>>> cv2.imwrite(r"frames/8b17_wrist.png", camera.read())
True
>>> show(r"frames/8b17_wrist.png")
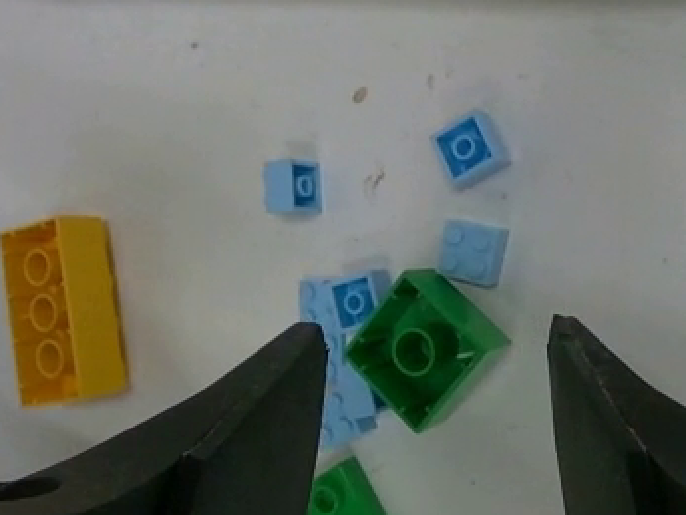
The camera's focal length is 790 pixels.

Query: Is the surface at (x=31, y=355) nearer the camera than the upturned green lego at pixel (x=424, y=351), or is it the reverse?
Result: In the depth comparison of the surface at (x=31, y=355) and the upturned green lego at pixel (x=424, y=351), the closer one is the upturned green lego at pixel (x=424, y=351).
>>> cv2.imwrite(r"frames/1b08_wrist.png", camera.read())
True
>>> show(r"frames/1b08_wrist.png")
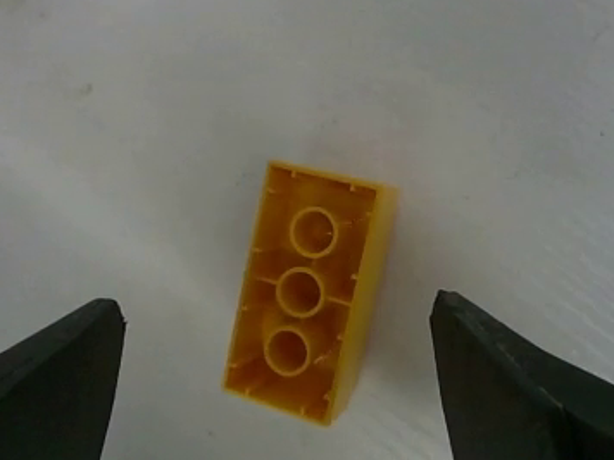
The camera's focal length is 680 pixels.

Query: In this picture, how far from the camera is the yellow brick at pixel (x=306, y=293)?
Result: Measured from the camera, the yellow brick at pixel (x=306, y=293) is 177 mm away.
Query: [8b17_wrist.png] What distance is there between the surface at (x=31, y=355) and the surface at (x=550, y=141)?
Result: The surface at (x=31, y=355) and the surface at (x=550, y=141) sit about 197 mm from each other.
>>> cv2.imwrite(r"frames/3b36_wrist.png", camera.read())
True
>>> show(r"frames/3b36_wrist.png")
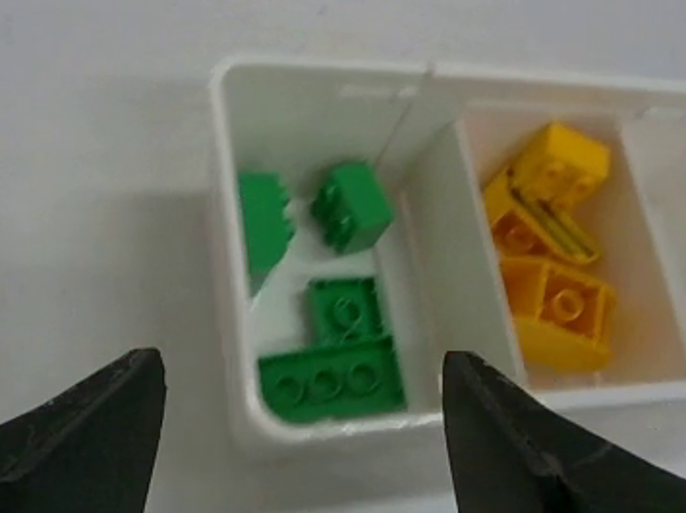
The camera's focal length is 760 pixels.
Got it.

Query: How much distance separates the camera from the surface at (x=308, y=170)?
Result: The distance between the lens and the surface at (x=308, y=170) is 347 mm.
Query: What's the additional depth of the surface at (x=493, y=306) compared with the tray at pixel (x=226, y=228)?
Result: Compared with the tray at pixel (x=226, y=228), the surface at (x=493, y=306) is farther from the lens by 50 mm.
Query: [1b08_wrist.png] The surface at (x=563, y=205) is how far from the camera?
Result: The distance between the lens and the surface at (x=563, y=205) is 174 mm.
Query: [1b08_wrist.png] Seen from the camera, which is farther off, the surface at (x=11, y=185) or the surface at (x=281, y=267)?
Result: Ranking the surface at (x=11, y=185) and the surface at (x=281, y=267) by depth, the farther comes out as the surface at (x=11, y=185).
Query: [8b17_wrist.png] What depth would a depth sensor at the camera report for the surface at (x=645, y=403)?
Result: The camera sees the surface at (x=645, y=403) at a depth of 97 mm.
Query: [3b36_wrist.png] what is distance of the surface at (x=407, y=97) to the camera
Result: Looking through the camera, the surface at (x=407, y=97) is about 312 mm away.
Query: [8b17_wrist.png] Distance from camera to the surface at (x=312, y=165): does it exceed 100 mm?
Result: yes
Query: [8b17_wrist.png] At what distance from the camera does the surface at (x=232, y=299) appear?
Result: From where the picture was taken, the surface at (x=232, y=299) is about 273 mm away.
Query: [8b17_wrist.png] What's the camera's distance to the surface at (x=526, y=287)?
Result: Relative to the camera, the surface at (x=526, y=287) sits at a depth of 216 mm.
